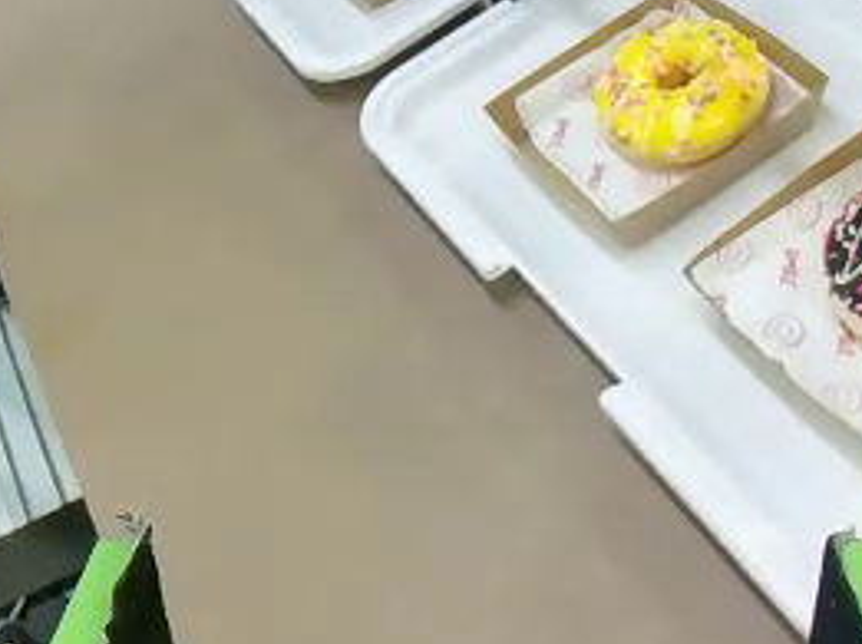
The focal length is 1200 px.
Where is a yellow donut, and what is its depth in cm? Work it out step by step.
Position in the image: (685, 87)
Edge pixels: (606, 130), (759, 53)
Size in the image = sqrt((759 - 606)^2 + (130 - 53)^2) = 171 px
Actual size: about 9.2 cm
Distance from the camera = focal length * actual size / size in the image = 1200 * 9.2 / 171 = 64.6 cm
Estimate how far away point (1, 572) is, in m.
0.777
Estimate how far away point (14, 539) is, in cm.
79.2
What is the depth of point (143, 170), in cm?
79.3
